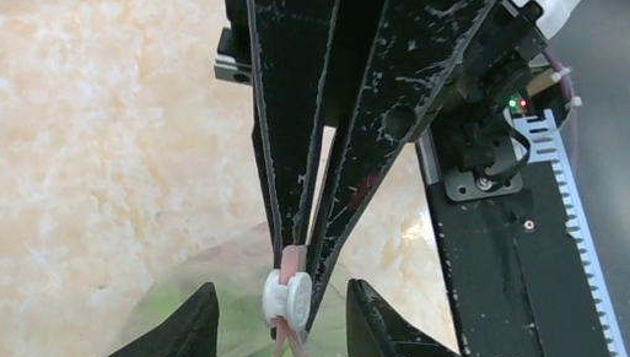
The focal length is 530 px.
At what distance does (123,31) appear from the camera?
56.5 cm

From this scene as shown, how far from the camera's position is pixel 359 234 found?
48.1 centimetres

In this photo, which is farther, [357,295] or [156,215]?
[156,215]

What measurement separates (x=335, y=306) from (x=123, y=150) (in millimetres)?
255

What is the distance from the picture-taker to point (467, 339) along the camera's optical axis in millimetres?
445

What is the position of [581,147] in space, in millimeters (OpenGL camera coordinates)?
(245, 27, -506)

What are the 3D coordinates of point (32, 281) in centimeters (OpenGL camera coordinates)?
(-26.0, -9.4, -46.6)

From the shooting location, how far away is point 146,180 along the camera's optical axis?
50.1 cm

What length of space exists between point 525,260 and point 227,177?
0.277 meters

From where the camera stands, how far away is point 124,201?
1.619ft

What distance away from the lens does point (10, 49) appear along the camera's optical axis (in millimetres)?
558

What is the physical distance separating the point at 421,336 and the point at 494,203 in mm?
411

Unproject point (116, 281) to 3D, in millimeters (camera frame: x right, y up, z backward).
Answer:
(-181, -93, -465)

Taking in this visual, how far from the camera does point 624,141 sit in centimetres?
50.7

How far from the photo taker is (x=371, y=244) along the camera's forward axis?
47.8 cm

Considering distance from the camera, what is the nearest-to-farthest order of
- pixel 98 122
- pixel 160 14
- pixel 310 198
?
pixel 310 198 → pixel 98 122 → pixel 160 14

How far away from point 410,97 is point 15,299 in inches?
18.15

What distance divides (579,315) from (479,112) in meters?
0.194

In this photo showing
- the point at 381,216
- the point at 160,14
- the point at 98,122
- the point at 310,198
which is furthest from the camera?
the point at 160,14

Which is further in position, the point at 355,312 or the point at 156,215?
the point at 156,215

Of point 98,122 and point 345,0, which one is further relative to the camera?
point 98,122

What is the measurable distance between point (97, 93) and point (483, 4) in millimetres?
498

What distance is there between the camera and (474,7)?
113 millimetres
